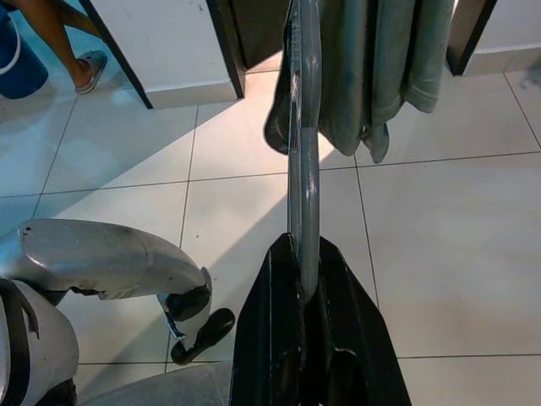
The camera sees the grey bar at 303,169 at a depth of 0.072 m.
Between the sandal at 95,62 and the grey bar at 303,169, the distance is 1.589 m.
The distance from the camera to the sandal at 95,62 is 1.394 m.
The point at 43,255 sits 0.349 m from the camera.
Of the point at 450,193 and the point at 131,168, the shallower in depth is the point at 450,193.
